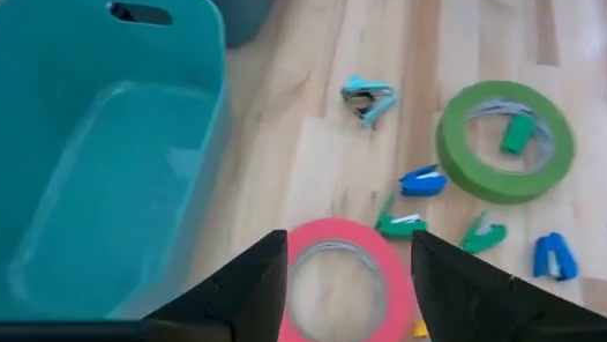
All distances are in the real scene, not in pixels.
[request] need distance the spot at pixel 605,4 to the spot at pixel 328,222
Use a full sentence.
[reply] Measured in 3D, the distance from the spot at pixel 605,4 to the spot at pixel 328,222 is 42.9 cm.
[request] If I'm looking through this camera, how far away is the spot at pixel 350,209? Use a full sentence.
[reply] The z-distance from the camera to the spot at pixel 350,209 is 34.1 cm.
[request] How far from the camera would you say the spot at pixel 276,35 is? Use a full sentence.
[reply] From the lens, the spot at pixel 276,35 is about 43.3 cm away.
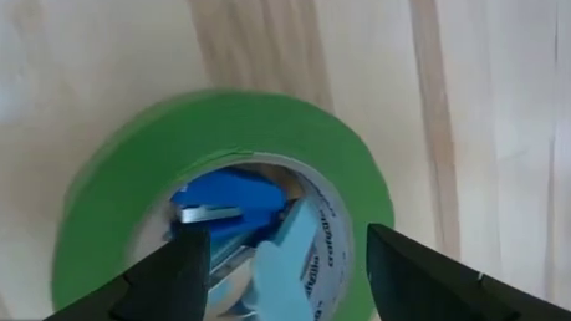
[request] need distance the spot at pixel 44,149 to the spot at pixel 74,6
Use a full sentence.
[reply] Measured in 3D, the distance from the spot at pixel 44,149 to the spot at pixel 74,6 is 4.5 cm.
[request] If I'm looking through this camera, how far away is the spot at pixel 74,6? Use a full sentence.
[reply] The z-distance from the camera to the spot at pixel 74,6 is 11.7 cm.
[request] How far from the camera would you say the spot at pixel 44,149 is? Use a full sentence.
[reply] From the lens, the spot at pixel 44,149 is about 12.0 cm away.
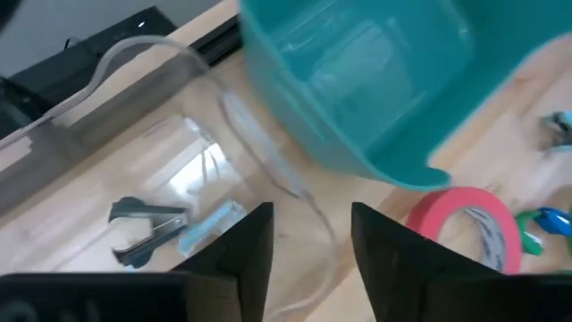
[request] need distance the spot at pixel 299,149 to the spot at pixel 239,150
Use a full sentence.
[reply] Measured in 3D, the distance from the spot at pixel 299,149 to the spot at pixel 239,150 is 5.5 cm.
[request] If I'm looking through this camera, how far away is the spot at pixel 29,198? Use a full sentence.
[reply] The z-distance from the camera to the spot at pixel 29,198 is 21.6 cm.
[request] How far from the camera would you say the spot at pixel 212,182 is? Use a full sentence.
[reply] From the lens, the spot at pixel 212,182 is about 24.7 cm away.
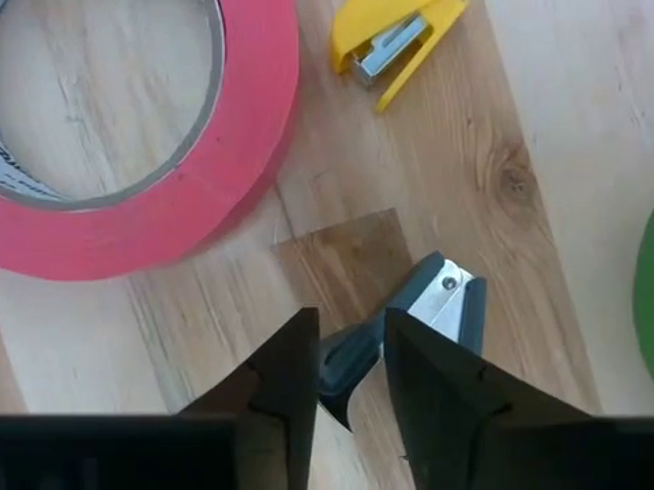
[request] need distance the spot at pixel 480,409 to the spot at pixel 220,315
Use a full sentence.
[reply] Measured in 3D, the distance from the spot at pixel 480,409 to the spot at pixel 220,315 is 9.3 cm.
[request] If I'm looking through this camera, how far away is the spot at pixel 220,315? Use a full sentence.
[reply] The z-distance from the camera to the spot at pixel 220,315 is 13.6 cm.
[request] How far from the camera would you say the spot at pixel 153,105 is? Use a full sentence.
[reply] From the lens, the spot at pixel 153,105 is about 13.3 cm away.
